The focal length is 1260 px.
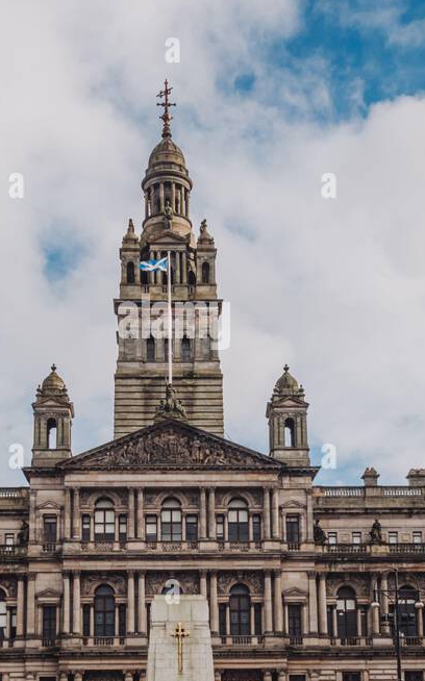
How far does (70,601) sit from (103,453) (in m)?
9.02

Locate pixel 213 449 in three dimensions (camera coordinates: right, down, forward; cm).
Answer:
(3, 666, 7665)

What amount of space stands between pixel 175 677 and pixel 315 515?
34533mm

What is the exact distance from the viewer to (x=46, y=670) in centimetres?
7434

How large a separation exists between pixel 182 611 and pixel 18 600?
3144 cm

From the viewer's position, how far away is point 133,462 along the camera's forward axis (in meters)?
76.2

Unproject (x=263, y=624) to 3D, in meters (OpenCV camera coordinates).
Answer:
(2.98, 16.83, 74.49)

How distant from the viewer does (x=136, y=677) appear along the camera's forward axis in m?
72.4

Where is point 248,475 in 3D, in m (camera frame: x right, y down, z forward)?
(2.17, 8.21, 76.42)

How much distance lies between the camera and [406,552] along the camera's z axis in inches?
3082

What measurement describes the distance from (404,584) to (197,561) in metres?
13.5

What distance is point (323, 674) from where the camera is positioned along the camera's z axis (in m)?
75.3

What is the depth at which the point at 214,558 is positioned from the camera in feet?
245

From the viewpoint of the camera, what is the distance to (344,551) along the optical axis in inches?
3075

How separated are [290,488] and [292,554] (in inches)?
160

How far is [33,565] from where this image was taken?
7564 cm

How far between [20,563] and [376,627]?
72.5ft

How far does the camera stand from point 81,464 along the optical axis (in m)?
76.0
